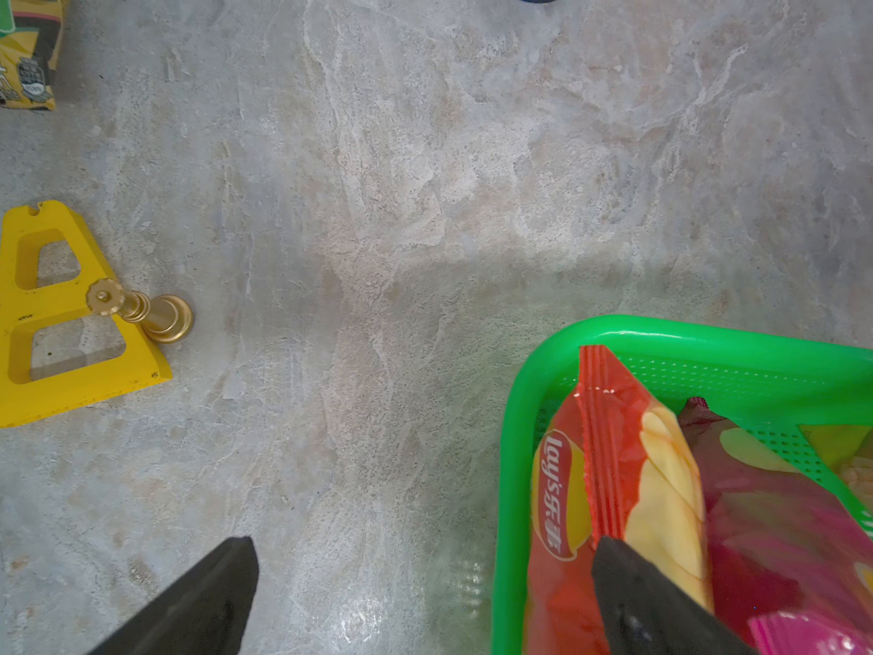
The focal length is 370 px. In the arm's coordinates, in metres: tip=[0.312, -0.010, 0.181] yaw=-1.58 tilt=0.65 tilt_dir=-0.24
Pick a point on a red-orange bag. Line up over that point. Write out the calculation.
Red-orange bag: pixel (613, 440)
Going straight down, the gripper lands at: (386, 459)
Gap right in the image ≈ 0.060 m
Gap up in the image ≈ 0.025 m
Image right, in the arm's axes = (cos(yaw), sin(yaw)) = (cos(-1.58), sin(-1.58)) = (-0.009, -1.000)
Image up, in the arm's axes = (-sin(yaw), cos(yaw)) = (1.000, -0.009)
Move = gap right × image right + gap up × image up = 0.060 × (-0.009, -1.000) + 0.025 × (1.000, -0.009) = (0.024, -0.060) m
New position = tip + move = (0.312, -0.010) + (0.024, -0.060) = (0.336, -0.070) m
Distance to move = √(0.024² + (-0.060)²) = 0.065 m
Lined up before the move (within 0.02 m)? 0.065 ≥ 0.02, so no
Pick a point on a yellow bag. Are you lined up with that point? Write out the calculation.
Yellow bag: pixel (16, 30)
Going straight down, the gripper lands at: (386, 459)
Gap right in the image ≈ -0.211 m
Gap up in the image ≈ 0.231 m
Image right, in the arm's axes = (cos(yaw), sin(yaw)) = (cos(-1.58), sin(-1.58)) = (-0.009, -1.000)
Image up, in the arm's axes = (-sin(yaw), cos(yaw)) = (1.000, -0.009)
Move = gap right × image right + gap up × image up = -0.211 × (-0.009, -1.000) + 0.231 × (1.000, -0.009) = (0.233, 0.209) m
New position = tip + move = (0.312, -0.010) + (0.233, 0.209) = (0.545, 0.199) m
Distance to move = √(0.233² + 0.209²) = 0.313 m
Lined up (within 0.02 m)? 0.313 ≥ 0.02, so no
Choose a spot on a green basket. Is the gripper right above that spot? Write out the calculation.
Green basket: pixel (776, 383)
Going straight down, the gripper lands at: (386, 459)
Gap right in the image ≈ 0.239 m
Gap up in the image ≈ 0.046 m
Image right, in the arm's axes = (cos(yaw), sin(yaw)) = (cos(-1.58), sin(-1.58)) = (-0.009, -1.000)
Image up, in the arm's axes = (-sin(yaw), cos(yaw)) = (1.000, -0.009)
Move = gap right × image right + gap up × image up = 0.239 × (-0.009, -1.000) + 0.046 × (1.000, -0.009) = (0.044, -0.239) m
New position = tip + move = (0.312, -0.010) + (0.044, -0.239) = (0.356, -0.249) m
Distance to move = √(0.044² + (-0.239)²) = 0.243 m
Lined up (within 0.02 m)? 0.243 ≥ 0.02, so no
